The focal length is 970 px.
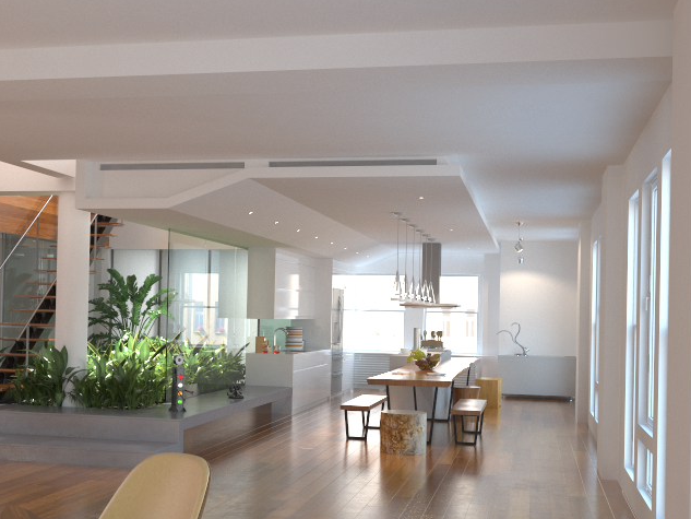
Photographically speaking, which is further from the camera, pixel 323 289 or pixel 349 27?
pixel 323 289

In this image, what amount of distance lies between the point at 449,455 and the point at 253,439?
216 centimetres

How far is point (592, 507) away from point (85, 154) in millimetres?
5048

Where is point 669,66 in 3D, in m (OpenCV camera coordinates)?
(1.59, -0.95, 4.86)

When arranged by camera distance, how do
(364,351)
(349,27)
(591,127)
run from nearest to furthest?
(349,27), (591,127), (364,351)

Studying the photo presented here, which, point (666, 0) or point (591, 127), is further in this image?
point (591, 127)

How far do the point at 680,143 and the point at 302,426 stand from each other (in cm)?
808

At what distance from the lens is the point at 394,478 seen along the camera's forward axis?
8.13 meters

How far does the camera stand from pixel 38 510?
6412 mm

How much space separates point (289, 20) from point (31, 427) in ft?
19.2

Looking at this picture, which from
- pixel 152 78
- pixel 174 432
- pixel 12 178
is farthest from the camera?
pixel 12 178

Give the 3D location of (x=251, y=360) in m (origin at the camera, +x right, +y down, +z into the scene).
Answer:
(-1.29, 1.38, 13.22)

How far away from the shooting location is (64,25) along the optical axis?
193 inches

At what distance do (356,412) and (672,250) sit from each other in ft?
31.1

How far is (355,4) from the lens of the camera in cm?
452

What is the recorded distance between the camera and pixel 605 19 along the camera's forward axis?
4690 mm

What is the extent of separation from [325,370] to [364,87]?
33.4 ft

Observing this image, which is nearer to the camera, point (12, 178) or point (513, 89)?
point (513, 89)

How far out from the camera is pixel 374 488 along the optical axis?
7588mm

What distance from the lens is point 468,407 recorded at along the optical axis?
34.9 ft

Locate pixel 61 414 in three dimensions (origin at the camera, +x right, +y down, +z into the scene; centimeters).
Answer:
(-270, 147, 907)

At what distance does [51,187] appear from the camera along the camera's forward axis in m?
9.89

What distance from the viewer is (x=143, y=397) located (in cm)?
1002
